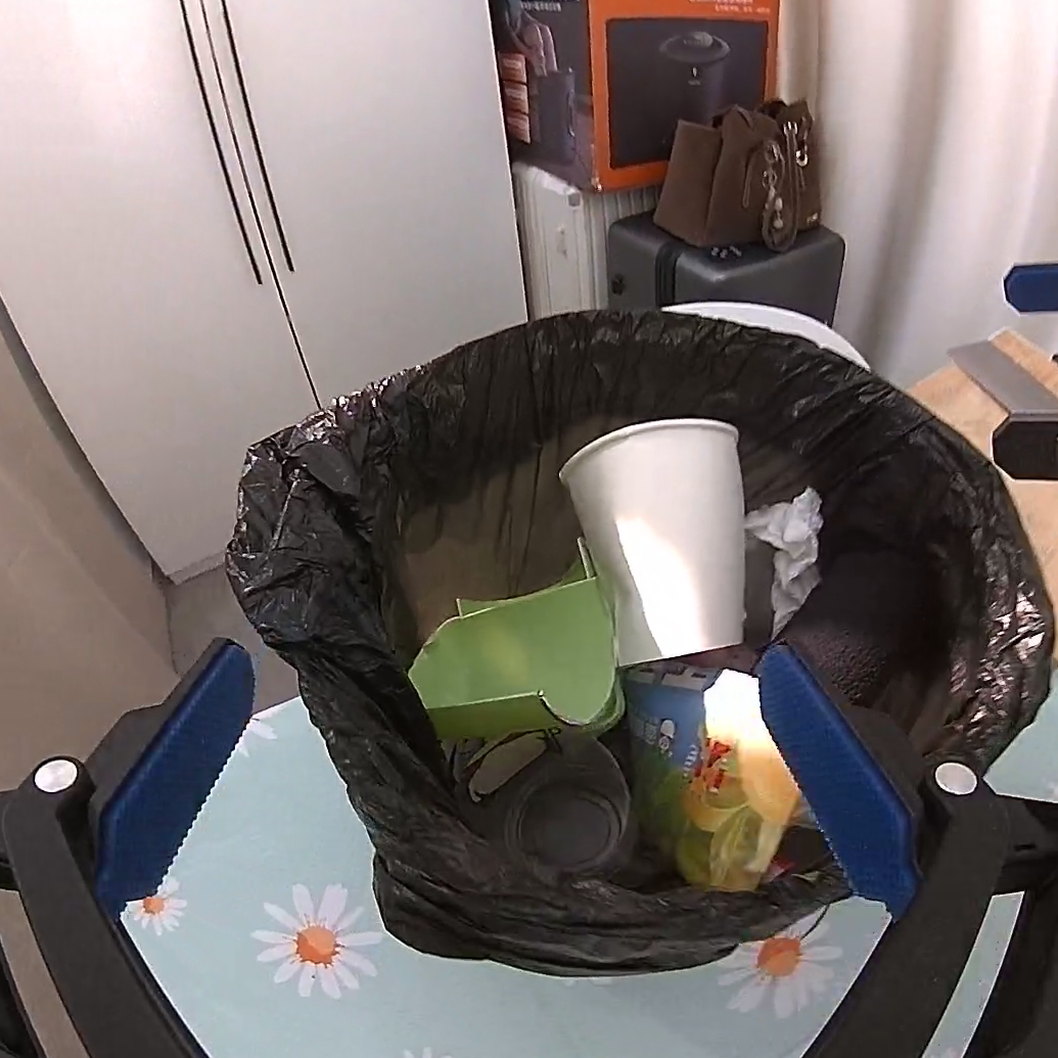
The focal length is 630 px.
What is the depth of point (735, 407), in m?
0.278
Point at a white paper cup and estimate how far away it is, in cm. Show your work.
Position in the image: (655, 492)
Endpoints: (642, 423), (682, 655)
Apparent span = sqrt((682 - 642)^2 + (655 - 423)^2) = 235 px
True span ≈ 9.2 cm
Distance from the camera = focal length * true span / apparent span = 630 * 9.2 / 235 = 24.7 cm
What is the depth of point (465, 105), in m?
1.043
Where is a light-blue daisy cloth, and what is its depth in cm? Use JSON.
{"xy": [263, 958], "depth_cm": 23.2}
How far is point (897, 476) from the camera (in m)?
0.217
